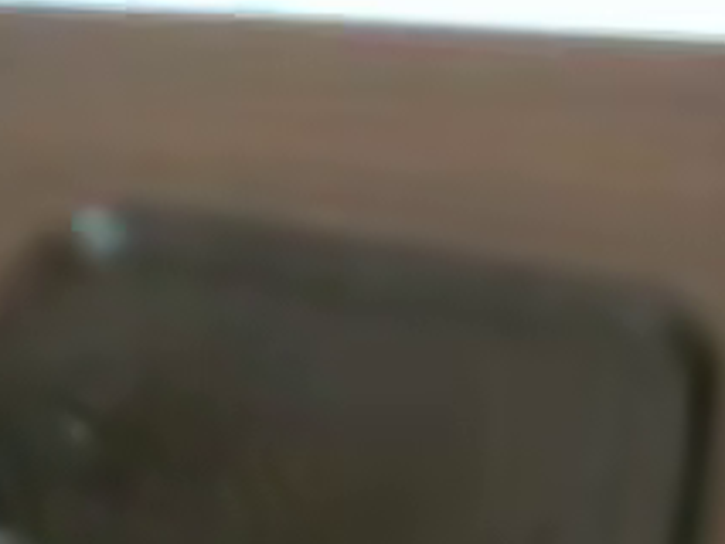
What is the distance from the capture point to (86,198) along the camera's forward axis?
55.8 cm

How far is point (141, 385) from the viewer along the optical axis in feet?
1.48

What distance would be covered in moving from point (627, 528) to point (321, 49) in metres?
0.38

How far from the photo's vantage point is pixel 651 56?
638 millimetres

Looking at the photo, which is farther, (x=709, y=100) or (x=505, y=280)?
(x=709, y=100)

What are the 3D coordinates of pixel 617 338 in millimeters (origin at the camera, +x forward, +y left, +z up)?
(460, -105, -28)

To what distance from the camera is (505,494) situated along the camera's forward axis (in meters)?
0.40

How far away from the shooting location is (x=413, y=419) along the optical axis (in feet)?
1.41

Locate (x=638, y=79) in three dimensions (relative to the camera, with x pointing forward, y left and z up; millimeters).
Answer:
(619, -153, 106)

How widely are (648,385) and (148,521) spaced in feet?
0.66

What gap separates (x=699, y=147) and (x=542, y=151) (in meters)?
0.08

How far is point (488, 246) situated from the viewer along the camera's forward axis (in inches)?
20.24

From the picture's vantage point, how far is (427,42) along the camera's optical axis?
662 mm

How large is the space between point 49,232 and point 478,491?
256 millimetres

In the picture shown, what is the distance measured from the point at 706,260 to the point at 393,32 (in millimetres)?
263

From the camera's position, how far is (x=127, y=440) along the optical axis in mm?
428

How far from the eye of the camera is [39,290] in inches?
19.68

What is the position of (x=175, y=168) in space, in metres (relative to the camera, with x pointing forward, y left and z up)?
(0.576, 0.098, 0.054)

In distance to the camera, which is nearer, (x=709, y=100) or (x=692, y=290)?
(x=692, y=290)

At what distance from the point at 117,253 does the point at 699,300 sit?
26.3 centimetres
